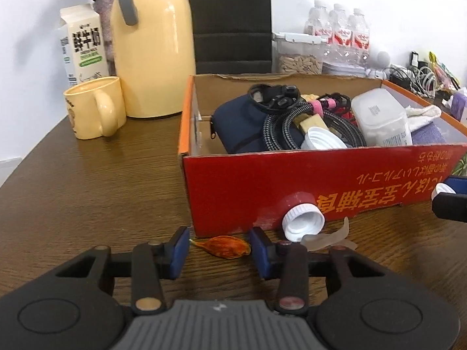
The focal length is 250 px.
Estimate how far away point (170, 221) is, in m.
0.194
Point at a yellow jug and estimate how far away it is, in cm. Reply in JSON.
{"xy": [154, 52], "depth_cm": 32.8}
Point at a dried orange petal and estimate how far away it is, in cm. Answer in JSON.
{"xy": [223, 247], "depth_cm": 15.7}
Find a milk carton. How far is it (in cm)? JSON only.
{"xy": [83, 45], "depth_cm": 36.6}
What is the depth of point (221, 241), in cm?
15.9
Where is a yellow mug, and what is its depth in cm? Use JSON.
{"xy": [96, 107], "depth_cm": 30.9}
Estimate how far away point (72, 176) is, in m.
0.255
